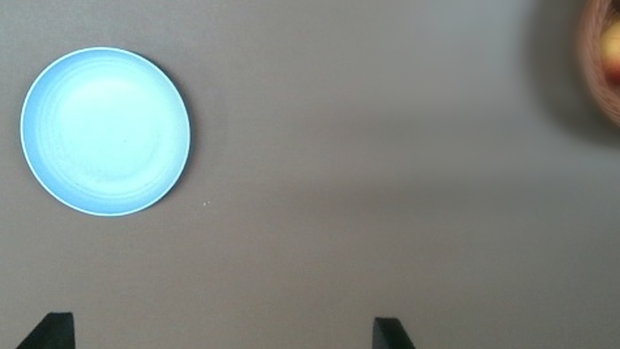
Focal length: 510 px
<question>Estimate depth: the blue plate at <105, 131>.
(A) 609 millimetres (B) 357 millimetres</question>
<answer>A</answer>
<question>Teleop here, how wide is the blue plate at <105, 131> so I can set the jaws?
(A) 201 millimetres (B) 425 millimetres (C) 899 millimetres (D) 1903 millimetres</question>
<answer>A</answer>
